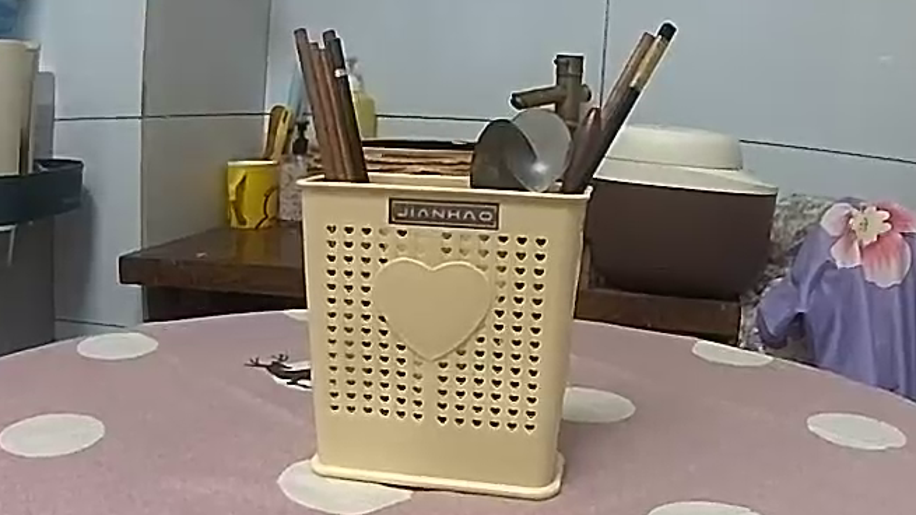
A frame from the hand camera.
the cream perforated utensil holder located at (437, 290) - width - 13 centimeters.
